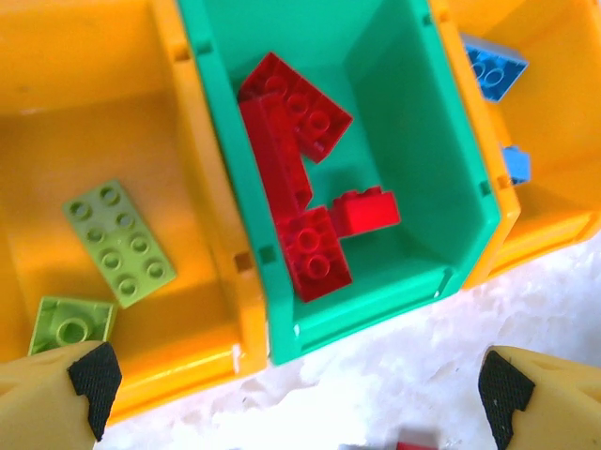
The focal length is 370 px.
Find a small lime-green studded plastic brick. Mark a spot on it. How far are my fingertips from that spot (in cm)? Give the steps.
Where the fingertips would meet: at (297, 362), depth: about 9.4 cm
Small lime-green studded plastic brick: at (117, 239), depth: about 19.4 cm
Forward = object depth - fingertip depth = 19.4 - 9.4 = 10.0 cm
Right of the fingertips: about -9.4 cm
Down from the fingertips: about -2.8 cm
Total distance = sqrt(forward^2 + right^2 + down^2) = sqrt(10.0^2 + (-9.4)^2 + (-2.8)^2) = 14.0 cm
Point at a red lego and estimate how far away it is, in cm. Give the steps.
Pixel: (320, 121)
Edge pixels: (252, 73), (336, 142)
Size in pixels = sqrt((336 - 252)^2 + (142 - 73)^2) = 109 px
Real size: about 6.3 cm
Depth = focal length * real size / size in pixels = 370 * 6.3 / 109 = 21.4 cm
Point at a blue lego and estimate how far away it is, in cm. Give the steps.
Pixel: (516, 159)
Edge pixels: (513, 145), (522, 181)
Size in pixels = sqrt((522 - 513)^2 + (181 - 145)^2) = 37 px
Real size: about 2.6 cm
Depth = focal length * real size / size in pixels = 370 * 2.6 / 37 = 26.0 cm
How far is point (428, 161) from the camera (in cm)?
20.6
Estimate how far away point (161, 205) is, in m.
0.213
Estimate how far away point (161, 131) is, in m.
0.218
